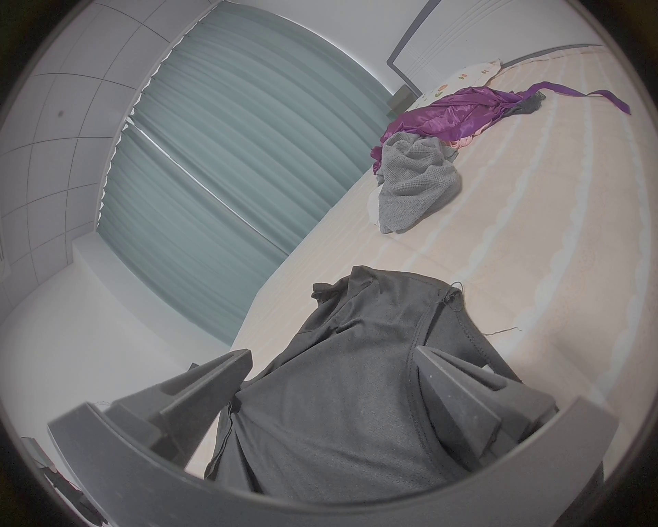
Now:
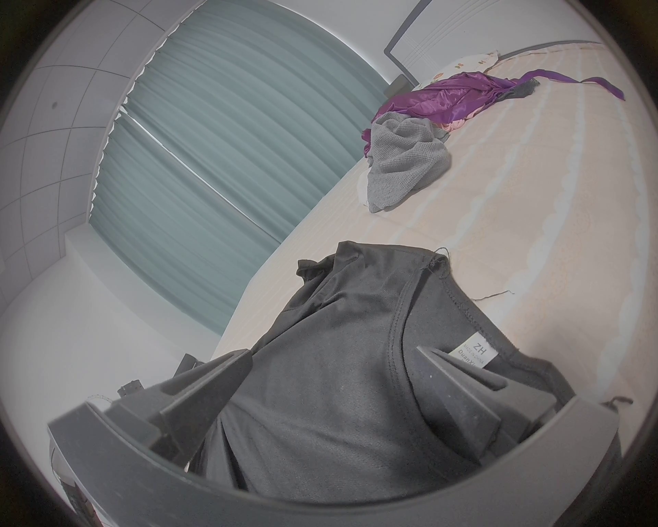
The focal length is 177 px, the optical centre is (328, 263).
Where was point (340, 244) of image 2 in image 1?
[355, 268]
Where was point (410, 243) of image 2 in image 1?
[424, 271]
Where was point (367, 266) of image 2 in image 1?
[382, 292]
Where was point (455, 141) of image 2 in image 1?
[464, 160]
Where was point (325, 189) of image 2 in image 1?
[331, 201]
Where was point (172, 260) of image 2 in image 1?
[180, 271]
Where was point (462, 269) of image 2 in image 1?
[475, 303]
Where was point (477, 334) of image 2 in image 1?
[486, 365]
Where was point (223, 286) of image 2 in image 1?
[231, 297]
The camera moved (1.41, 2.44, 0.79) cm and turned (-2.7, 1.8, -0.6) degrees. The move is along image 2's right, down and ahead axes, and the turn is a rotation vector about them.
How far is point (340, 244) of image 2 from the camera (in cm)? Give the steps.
Same point in image 1: (355, 268)
Lens distortion: small
With the camera's turn undone = (355, 268) rotated by (2.7, -1.8, 0.6) degrees = (349, 260)
Disparity in y = 260 - 244 = 16 px
Pixels from centre = 260 - 263 = -3 px
Depth = (focal length × move down - pixels from centre × move ahead) / disparity = (177 × 2.44 - (-3) × 0.79) / 16 = (431.88 - (-2.37)) / 16 = 434.25 / 16 = 27.1 cm
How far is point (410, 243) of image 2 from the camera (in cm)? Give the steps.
Same point in image 1: (424, 271)
Lens distortion: too large to triangulate
Estimated depth ≈ 19.1 cm
